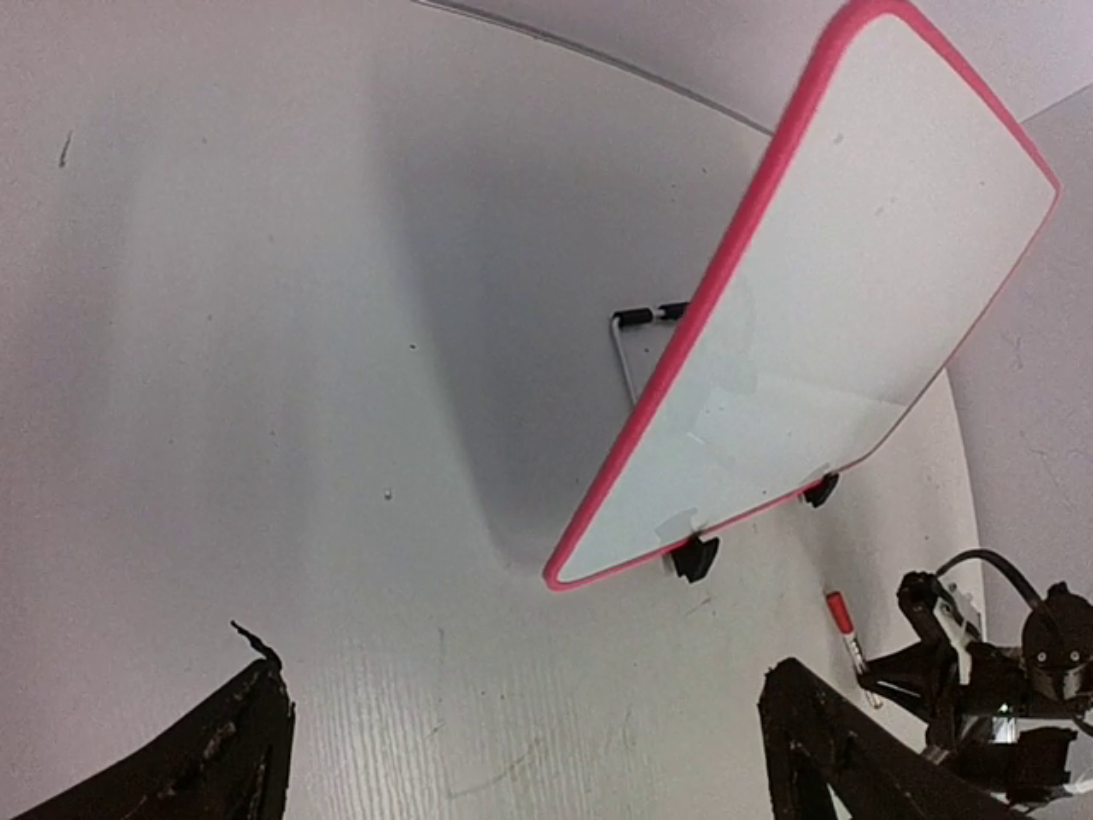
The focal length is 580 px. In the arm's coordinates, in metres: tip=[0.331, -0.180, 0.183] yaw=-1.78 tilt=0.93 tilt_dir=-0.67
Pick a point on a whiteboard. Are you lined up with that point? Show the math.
Whiteboard: at (900, 192)
Going straight down, the gripper lands at: (328, 631)
Error right in the image ≈ 0.122 m
Error up in the image ≈ 0.141 m
Image right, in the arm's axes = (cos(yaw), sin(yaw)) = (cos(-1.78), sin(-1.78)) = (-0.208, -0.978)
Image up, in the arm's axes = (-sin(yaw), cos(yaw)) = (0.978, -0.208)
Move = error right × image right + error up × image up = 0.122 × (-0.208, -0.978) + 0.141 × (0.978, -0.208) = (0.113, -0.149) m
New position = tip + move = (0.331, -0.180) + (0.113, -0.149) = (0.444, -0.329) m
Length of the move = √(0.113² + (-0.149)²) = 0.187 m
Lined up (within 0.02 m)? 0.187 ≥ 0.02, so no
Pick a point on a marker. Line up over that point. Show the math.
Marker: at (837, 602)
Going straight down, the gripper lands at: (328, 631)
Error right in the image ≈ 0.389 m
Error up in the image ≈ 0.004 m
Image right, in the arm's axes = (cos(yaw), sin(yaw)) = (cos(-1.78), sin(-1.78)) = (-0.208, -0.978)
Image up, in the arm's axes = (-sin(yaw), cos(yaw)) = (0.978, -0.208)
Move = error right × image right + error up × image up = 0.389 × (-0.208, -0.978) + 0.004 × (0.978, -0.208) = (-0.077, -0.381) m
New position = tip + move = (0.331, -0.180) + (-0.077, -0.381) = (0.254, -0.561) m
Length of the move = √((-0.077)² + (-0.381)²) = 0.389 m
Lined up before the move (within 0.02 m)? 0.389 ≥ 0.02, so no
